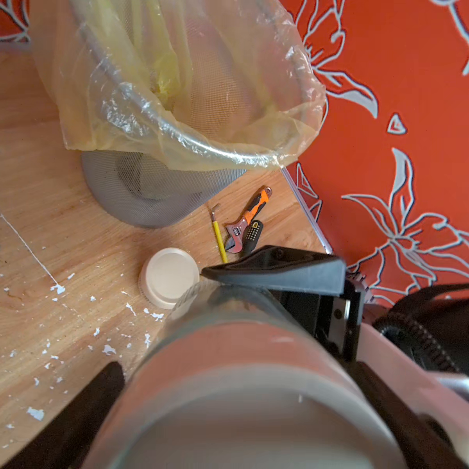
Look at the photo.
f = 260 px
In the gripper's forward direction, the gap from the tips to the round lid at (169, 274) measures 24.8 centimetres.
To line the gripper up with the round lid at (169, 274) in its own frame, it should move 9.5 centimetres to the left and 14.1 centimetres down.
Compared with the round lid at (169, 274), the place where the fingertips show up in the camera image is lower.
